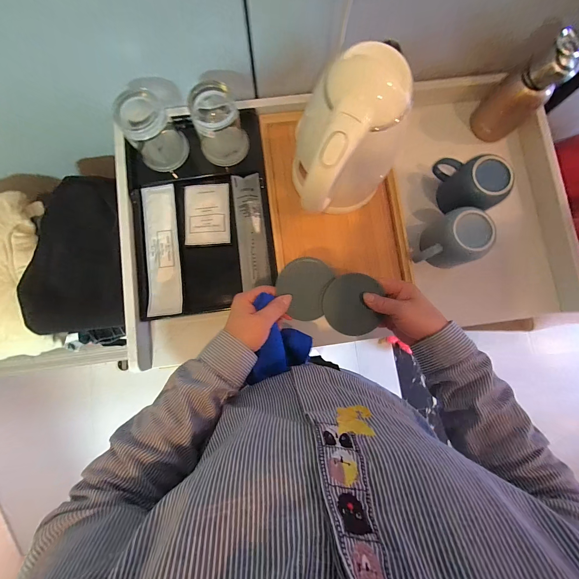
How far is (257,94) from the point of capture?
0.45 m

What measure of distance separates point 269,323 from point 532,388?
1621mm

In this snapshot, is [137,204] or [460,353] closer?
[460,353]

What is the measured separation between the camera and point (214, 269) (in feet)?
1.56

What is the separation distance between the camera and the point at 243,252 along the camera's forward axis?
1.432 feet

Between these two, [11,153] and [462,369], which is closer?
[462,369]

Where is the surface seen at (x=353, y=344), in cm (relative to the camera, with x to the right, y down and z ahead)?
(27.4, 23.5, 117.9)

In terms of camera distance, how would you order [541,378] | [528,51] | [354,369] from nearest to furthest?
[528,51] → [354,369] → [541,378]

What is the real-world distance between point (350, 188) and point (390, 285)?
155 mm

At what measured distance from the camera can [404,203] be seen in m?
0.48

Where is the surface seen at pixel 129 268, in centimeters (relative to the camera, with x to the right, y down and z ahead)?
(-24.2, -3.2, 41.5)

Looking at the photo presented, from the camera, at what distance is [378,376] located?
3.706 ft

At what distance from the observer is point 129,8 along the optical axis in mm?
612

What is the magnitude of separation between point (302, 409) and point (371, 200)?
0.35 meters

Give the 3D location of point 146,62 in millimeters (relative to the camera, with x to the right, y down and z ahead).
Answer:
(-358, -570, 686)

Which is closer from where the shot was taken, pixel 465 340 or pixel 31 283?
pixel 465 340

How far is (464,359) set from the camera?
0.30m

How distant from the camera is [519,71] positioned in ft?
1.28

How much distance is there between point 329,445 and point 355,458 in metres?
0.02

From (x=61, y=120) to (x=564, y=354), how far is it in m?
1.98

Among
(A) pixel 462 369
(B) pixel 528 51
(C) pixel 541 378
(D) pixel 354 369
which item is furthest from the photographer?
(C) pixel 541 378

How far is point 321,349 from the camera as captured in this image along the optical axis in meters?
1.17

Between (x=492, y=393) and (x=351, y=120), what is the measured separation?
317mm
